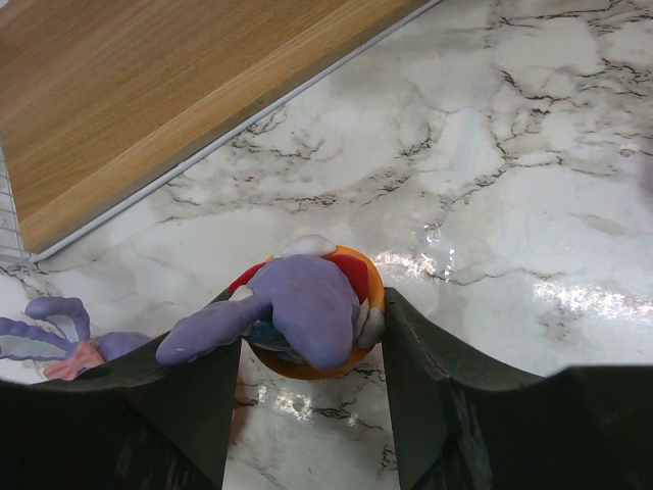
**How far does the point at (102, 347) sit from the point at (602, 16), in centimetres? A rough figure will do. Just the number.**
25

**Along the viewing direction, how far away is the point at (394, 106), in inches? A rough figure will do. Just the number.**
8

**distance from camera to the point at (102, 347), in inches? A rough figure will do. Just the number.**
6

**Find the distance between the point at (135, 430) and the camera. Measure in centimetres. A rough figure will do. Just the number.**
6

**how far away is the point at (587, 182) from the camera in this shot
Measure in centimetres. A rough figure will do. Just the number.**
16

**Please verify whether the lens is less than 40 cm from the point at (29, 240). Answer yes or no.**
Yes

